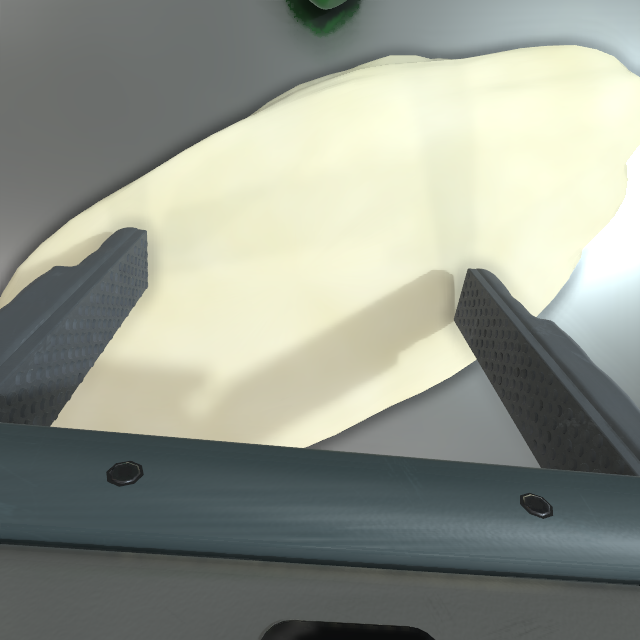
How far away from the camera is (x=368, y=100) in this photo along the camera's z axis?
210mm

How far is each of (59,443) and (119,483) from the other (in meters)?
0.01

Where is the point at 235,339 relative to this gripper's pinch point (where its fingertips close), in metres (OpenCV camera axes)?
(-0.032, 0.026, 0.016)

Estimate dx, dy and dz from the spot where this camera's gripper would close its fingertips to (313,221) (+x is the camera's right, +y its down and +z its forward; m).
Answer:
(0.002, -0.024, 0.009)

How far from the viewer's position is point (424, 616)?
56 millimetres

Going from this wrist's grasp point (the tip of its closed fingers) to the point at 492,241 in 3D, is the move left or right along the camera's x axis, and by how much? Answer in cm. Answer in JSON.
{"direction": "right", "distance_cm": 7.9}

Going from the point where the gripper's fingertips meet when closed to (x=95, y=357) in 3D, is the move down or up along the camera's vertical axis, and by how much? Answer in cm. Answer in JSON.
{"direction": "down", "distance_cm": 2.9}

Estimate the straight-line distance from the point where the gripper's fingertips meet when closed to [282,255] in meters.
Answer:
0.02

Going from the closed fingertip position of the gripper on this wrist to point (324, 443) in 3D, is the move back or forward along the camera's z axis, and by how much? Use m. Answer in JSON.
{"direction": "forward", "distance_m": 0.041}

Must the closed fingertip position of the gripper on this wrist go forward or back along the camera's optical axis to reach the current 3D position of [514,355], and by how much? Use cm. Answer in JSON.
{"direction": "back", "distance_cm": 4.9}

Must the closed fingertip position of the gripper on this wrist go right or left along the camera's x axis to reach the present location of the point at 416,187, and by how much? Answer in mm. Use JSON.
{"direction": "right", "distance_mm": 45}

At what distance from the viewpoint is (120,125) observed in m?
0.22

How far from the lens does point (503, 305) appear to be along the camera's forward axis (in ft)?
0.57

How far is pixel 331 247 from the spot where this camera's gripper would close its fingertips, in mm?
20

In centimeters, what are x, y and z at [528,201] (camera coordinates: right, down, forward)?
(8.9, -5.1, 22.0)

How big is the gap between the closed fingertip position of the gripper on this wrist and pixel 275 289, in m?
0.02

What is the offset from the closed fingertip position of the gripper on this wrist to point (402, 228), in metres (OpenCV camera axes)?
(0.040, -0.021, 0.010)

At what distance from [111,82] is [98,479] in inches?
7.74

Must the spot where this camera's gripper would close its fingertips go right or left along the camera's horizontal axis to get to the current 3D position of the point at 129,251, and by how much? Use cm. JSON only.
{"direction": "left", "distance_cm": 6.1}

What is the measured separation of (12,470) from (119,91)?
19.1 cm
